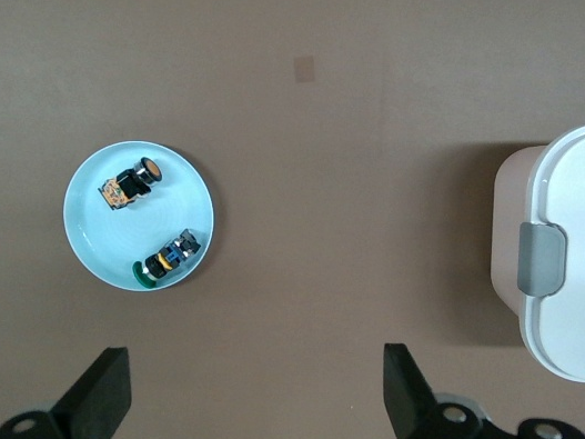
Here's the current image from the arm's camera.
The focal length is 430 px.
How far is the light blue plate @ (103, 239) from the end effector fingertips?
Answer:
17.2 inches
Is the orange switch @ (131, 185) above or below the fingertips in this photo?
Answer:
above
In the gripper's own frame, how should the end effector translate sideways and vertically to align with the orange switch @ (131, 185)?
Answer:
left: 6.8 inches / up: 1.5 inches
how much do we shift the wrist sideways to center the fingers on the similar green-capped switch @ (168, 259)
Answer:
left: 5.1 inches
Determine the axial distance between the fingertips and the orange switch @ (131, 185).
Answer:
13.6 inches
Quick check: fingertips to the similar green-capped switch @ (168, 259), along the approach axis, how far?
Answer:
13.3 inches
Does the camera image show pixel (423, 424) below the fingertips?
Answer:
yes
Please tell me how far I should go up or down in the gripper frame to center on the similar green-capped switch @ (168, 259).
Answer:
down: 1.9 inches
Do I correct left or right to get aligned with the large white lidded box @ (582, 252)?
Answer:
right
